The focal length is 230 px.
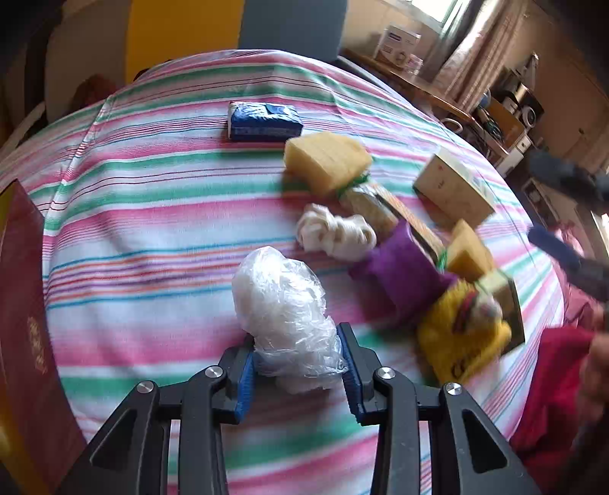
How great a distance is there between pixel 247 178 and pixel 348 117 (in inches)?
8.22

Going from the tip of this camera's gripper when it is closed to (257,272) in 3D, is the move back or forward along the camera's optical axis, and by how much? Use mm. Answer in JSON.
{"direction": "back", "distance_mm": 35}

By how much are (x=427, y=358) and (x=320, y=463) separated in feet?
0.324

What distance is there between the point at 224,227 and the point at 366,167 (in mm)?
129

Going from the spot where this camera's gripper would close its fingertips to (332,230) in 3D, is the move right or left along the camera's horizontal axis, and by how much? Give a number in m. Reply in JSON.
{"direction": "right", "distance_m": 0.020}

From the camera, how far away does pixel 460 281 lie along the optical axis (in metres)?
0.131

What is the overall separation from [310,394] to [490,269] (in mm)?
183

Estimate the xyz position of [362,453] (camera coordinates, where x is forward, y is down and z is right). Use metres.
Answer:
(0.099, 0.109, 0.036)

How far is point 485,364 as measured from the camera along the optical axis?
10.1cm

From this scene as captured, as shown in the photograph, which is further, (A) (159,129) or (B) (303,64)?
(B) (303,64)

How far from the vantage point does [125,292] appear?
110 millimetres

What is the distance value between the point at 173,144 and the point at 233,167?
0.073 metres

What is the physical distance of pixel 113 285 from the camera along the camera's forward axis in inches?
4.29

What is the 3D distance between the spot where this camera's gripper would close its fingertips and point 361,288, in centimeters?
5.3

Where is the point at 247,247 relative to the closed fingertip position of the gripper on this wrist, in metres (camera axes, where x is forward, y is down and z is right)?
(0.019, -0.046, -0.034)

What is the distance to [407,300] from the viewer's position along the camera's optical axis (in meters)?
0.133

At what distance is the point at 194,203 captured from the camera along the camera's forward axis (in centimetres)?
15.5

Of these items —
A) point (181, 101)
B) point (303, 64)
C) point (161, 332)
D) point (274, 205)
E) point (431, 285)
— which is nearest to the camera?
point (161, 332)

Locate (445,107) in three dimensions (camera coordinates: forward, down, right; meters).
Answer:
(0.663, -0.652, 0.604)

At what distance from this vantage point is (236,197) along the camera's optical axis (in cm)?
16.7

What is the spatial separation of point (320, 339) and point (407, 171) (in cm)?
25.2

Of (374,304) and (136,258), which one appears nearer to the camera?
(136,258)

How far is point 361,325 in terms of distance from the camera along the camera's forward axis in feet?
0.465

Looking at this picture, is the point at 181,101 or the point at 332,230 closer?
the point at 332,230

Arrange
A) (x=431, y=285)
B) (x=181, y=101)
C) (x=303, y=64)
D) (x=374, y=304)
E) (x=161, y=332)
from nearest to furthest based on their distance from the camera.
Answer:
(x=161, y=332) → (x=431, y=285) → (x=374, y=304) → (x=181, y=101) → (x=303, y=64)

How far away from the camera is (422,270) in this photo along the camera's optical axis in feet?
0.425

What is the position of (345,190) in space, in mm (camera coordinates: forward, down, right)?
(175, -58, 36)
